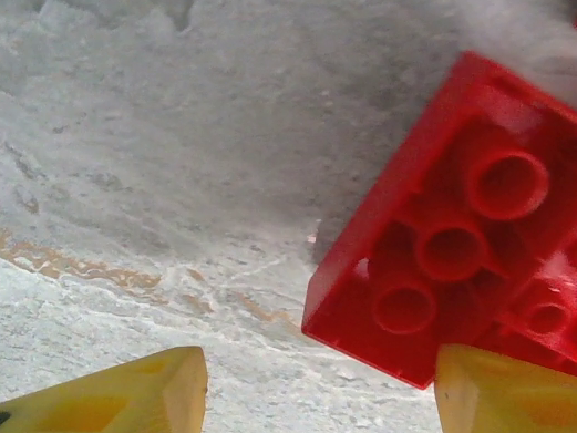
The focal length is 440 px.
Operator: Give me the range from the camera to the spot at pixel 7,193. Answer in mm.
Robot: 116 millimeters.
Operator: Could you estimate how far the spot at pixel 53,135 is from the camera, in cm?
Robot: Somewhere near 10.6 centimeters.
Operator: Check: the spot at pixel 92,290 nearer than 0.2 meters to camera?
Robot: Yep
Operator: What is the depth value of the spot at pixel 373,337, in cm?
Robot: Looks like 9.5 centimeters.
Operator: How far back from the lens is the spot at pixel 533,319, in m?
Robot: It's roughly 0.088 meters from the lens.
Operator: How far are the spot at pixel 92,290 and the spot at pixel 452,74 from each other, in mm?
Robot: I'd say 110 millimeters.
